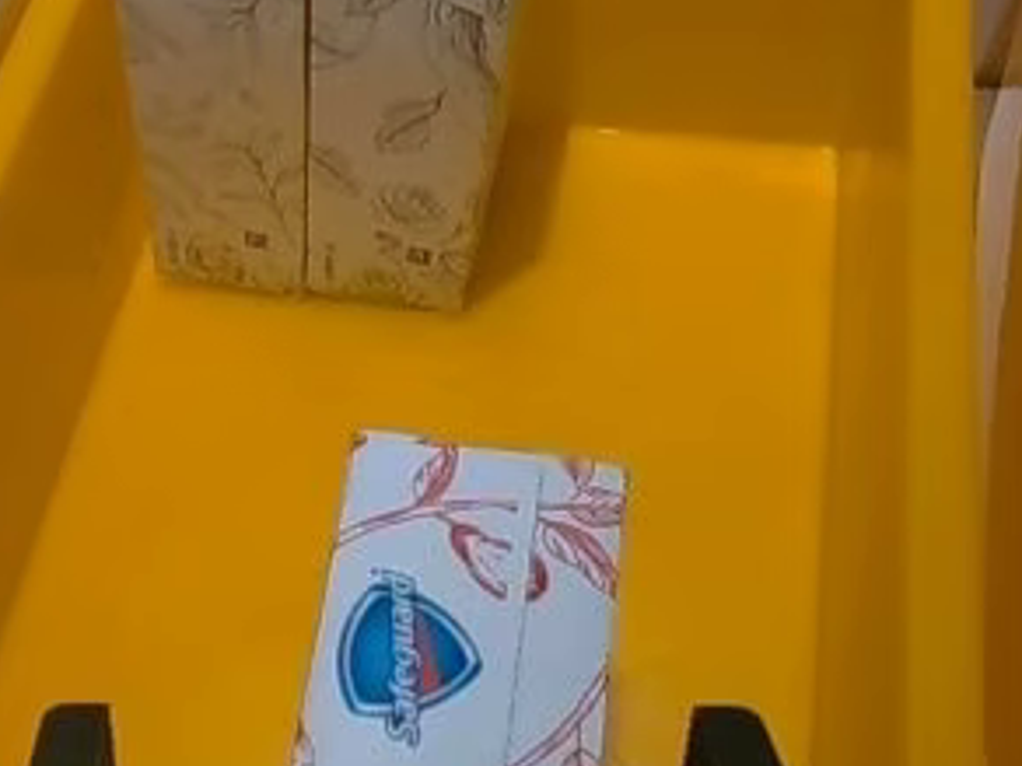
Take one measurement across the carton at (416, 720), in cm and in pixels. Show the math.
Physical size ≈ 3.4 cm
Edge pixels: (302, 707), (601, 742)
Size in the image = sqrt((601 - 302)^2 + (742 - 707)^2) = 301 px
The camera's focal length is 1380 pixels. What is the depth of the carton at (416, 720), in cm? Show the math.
Depth = focal length * physical size / size in the image = 1380 * 3.4 / 301 = 15.6 cm
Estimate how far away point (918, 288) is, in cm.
21.7
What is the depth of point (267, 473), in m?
0.293
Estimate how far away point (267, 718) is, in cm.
26.6
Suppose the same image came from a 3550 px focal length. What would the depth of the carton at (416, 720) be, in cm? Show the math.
Depth = focal length * physical size / size in the image = 3550 * 3.4 / 301 = 40.1 cm
